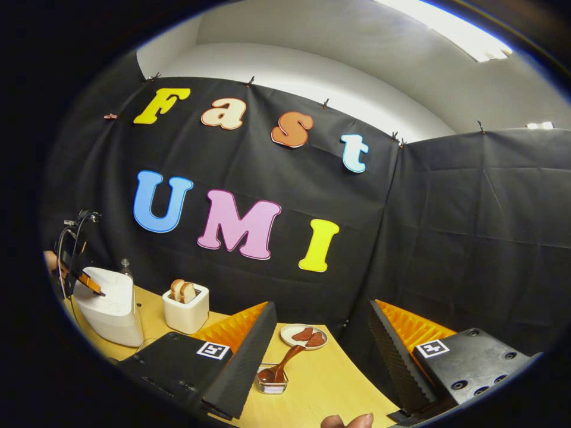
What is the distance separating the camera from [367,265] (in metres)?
1.034

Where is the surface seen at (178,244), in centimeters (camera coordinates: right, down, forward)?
(-53.5, 16.1, 81.7)

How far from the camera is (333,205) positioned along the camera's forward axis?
3.295 ft

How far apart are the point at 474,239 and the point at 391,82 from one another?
2.370 meters

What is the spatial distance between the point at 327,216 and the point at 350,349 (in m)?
0.979

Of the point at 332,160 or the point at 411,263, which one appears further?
the point at 332,160

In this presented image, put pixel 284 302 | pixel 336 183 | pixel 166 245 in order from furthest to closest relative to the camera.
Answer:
pixel 336 183 → pixel 284 302 → pixel 166 245

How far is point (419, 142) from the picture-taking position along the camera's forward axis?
101.3cm

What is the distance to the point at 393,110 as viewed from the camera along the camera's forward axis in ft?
5.006

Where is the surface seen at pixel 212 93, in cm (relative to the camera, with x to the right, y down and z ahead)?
(-46.6, -76.5, 81.8)

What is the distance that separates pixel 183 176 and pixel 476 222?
141.6cm

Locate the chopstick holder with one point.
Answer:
[270,386]

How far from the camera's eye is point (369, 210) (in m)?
1.058

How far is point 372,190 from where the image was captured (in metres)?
1.075

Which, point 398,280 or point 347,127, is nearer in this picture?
point 398,280

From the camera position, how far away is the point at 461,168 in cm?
66.6

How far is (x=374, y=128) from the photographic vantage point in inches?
44.79

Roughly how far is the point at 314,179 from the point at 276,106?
0.551 meters
